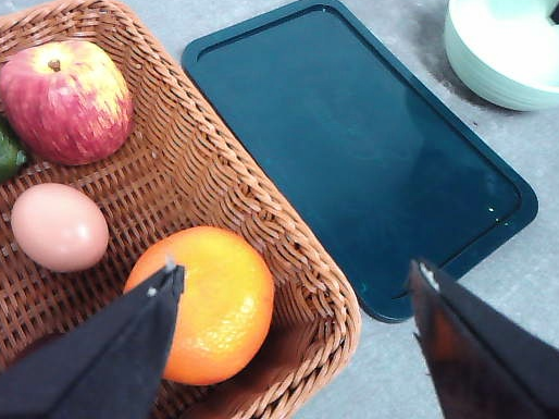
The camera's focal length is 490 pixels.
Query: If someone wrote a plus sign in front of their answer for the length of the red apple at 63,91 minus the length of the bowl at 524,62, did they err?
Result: yes
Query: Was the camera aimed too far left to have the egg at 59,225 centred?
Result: no
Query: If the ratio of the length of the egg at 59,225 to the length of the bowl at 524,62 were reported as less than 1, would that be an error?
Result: no
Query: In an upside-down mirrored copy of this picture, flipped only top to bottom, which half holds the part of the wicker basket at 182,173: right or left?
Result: left
